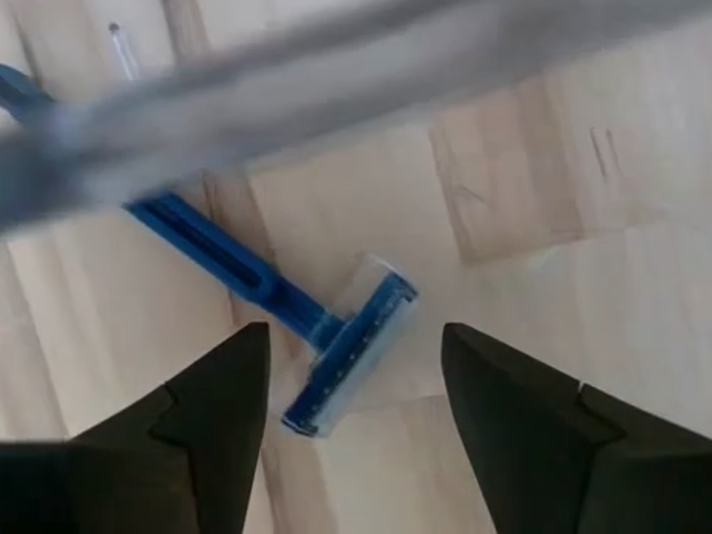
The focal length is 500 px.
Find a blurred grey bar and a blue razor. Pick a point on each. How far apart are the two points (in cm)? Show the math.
Blurred grey bar: at (280, 95), depth ≈ 11.7 cm
Blue razor: at (280, 295), depth ≈ 11.8 cm
Offset across the image ≈ 4.7 cm
Depth offset = 11.8 - 11.7 = 0.1 cm
Total distance = √(offset across the image² + depth offset²) = √(4.7² + 0.1²) = 4.7 cm
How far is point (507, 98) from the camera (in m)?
0.110
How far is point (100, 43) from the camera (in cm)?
12.0
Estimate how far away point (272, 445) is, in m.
0.129
